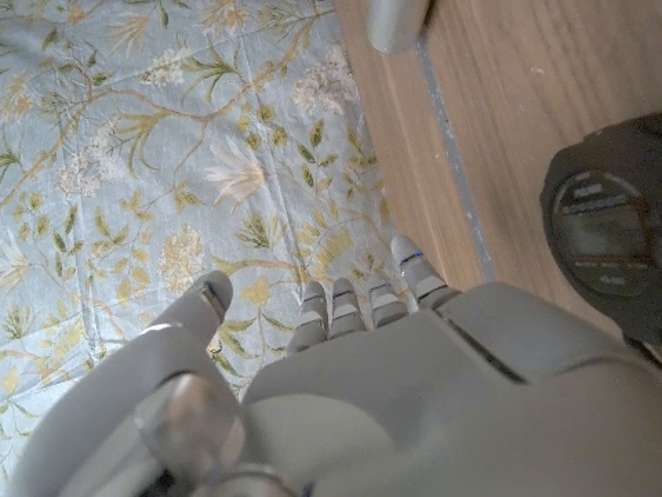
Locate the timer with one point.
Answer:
[629, 224]

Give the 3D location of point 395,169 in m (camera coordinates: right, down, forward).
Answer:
(0.085, -0.100, 0.434)

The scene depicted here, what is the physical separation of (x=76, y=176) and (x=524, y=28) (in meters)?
0.630

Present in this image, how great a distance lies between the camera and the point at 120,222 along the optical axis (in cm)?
46.7

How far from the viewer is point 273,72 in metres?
0.532

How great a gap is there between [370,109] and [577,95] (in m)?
0.375

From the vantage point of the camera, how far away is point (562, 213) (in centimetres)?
14.1

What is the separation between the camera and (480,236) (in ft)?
0.832

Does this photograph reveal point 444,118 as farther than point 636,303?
Yes

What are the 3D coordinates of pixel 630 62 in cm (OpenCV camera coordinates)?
(10.5, -6.0, 12.1)

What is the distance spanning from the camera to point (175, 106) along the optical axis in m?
0.519

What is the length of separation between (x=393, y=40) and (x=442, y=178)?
0.114 meters

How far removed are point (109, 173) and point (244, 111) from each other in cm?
24.9

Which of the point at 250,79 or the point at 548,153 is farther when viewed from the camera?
the point at 250,79

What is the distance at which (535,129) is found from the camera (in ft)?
0.557

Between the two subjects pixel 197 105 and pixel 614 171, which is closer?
pixel 614 171

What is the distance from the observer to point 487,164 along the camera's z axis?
0.218 metres

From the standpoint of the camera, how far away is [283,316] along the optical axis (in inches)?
17.66
